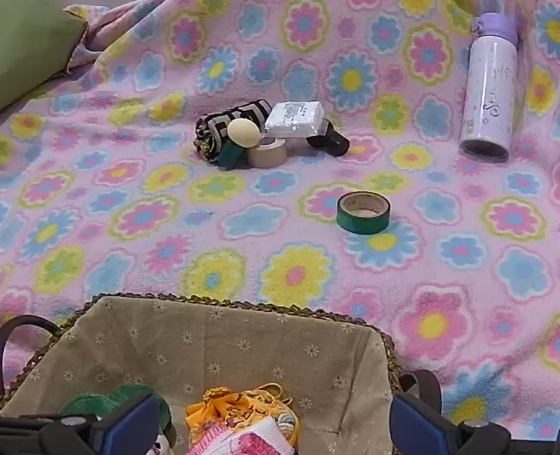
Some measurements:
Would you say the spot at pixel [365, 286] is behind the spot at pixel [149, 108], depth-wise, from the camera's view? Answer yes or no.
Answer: No.
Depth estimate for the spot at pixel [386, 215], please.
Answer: 16.1 inches.
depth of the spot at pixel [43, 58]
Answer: 24.8 inches.
